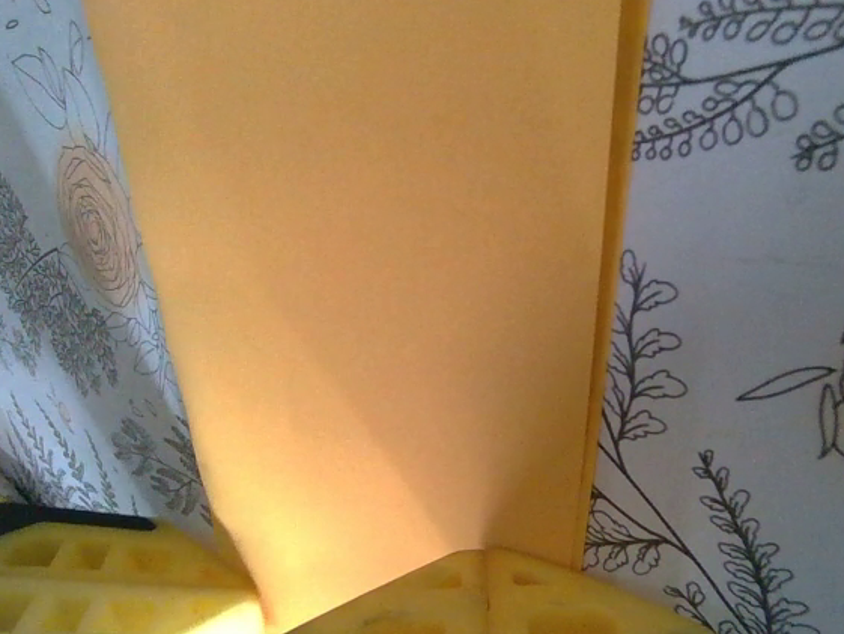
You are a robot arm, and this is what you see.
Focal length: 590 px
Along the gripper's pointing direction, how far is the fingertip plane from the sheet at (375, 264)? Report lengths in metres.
0.015
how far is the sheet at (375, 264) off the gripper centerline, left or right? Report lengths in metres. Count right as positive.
-0.017
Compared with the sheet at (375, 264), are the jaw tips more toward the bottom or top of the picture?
bottom
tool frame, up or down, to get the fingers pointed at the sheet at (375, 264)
up
